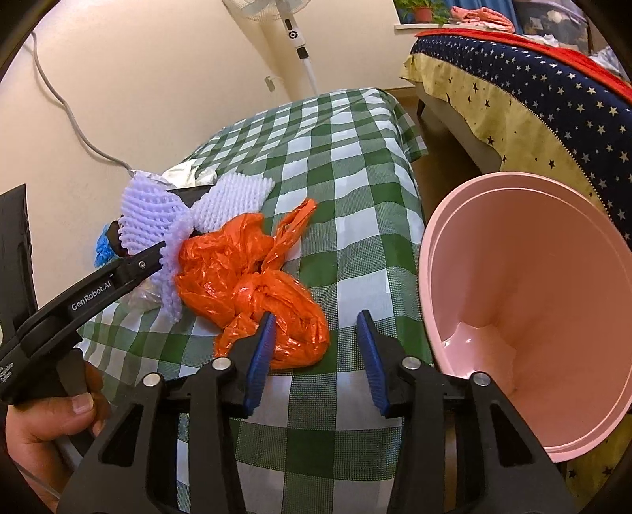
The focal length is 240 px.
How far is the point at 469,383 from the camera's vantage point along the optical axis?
0.201 ft

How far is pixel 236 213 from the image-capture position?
0.714ft

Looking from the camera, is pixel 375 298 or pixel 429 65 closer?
pixel 375 298

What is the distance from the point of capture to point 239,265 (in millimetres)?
153

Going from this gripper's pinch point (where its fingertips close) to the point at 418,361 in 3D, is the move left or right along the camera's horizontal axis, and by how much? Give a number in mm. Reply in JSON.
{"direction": "right", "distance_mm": 35}

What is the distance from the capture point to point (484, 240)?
0.694 ft

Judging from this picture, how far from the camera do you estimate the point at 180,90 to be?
470 millimetres

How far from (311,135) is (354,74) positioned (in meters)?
1.257

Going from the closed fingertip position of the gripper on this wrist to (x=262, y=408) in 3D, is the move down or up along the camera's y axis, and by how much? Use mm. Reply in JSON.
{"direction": "down", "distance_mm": 46}

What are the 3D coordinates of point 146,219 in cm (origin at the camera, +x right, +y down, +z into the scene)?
(-15.2, -3.6, 17.8)

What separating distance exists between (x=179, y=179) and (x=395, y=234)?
0.294m

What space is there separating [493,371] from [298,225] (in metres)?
0.391

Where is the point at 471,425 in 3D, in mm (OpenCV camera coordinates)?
(46, 49, 48)

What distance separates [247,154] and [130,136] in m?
0.294

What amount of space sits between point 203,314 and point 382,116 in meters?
0.314

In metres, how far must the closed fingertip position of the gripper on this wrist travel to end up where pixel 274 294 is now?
0.029

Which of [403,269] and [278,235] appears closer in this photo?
[403,269]

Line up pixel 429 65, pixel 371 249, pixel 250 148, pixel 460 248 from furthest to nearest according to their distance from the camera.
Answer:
pixel 429 65, pixel 250 148, pixel 460 248, pixel 371 249

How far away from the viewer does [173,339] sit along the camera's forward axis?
169 millimetres

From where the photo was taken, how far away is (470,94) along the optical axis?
0.360m

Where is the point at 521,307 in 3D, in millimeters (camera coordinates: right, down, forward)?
(296, 69, 250)

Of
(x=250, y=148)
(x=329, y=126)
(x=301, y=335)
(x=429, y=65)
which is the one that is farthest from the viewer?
(x=429, y=65)

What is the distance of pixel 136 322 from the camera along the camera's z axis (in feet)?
0.655

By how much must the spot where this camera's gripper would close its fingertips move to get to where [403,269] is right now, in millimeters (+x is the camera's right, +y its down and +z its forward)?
(51, -31, 9)

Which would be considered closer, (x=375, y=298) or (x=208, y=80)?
(x=375, y=298)

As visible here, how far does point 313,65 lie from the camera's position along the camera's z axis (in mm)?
1084

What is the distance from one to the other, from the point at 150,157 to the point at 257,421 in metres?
0.553
